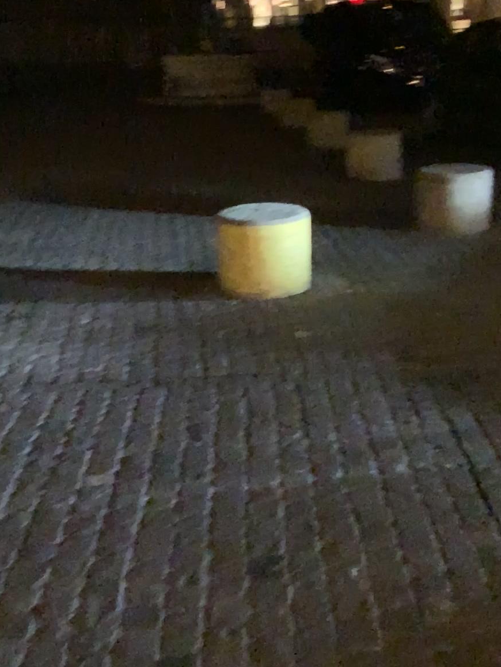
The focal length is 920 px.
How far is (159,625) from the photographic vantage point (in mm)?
2268

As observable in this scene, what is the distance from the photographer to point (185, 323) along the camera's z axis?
4.48 metres

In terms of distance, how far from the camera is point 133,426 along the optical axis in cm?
336

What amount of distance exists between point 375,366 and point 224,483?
1174 millimetres

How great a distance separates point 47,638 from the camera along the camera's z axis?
7.33 feet

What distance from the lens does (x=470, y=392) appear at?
11.7 ft

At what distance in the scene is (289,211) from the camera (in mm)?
4938

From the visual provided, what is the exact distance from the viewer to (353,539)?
8.50 feet

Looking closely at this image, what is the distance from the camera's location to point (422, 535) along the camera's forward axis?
2593 mm

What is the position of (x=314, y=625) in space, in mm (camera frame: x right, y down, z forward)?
(155, 694, 2245)

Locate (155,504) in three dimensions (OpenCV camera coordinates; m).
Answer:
(-0.28, 0.51, 2.81)

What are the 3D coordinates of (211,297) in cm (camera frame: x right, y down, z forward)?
(-21, -19, 483)

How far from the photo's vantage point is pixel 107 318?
4560 mm
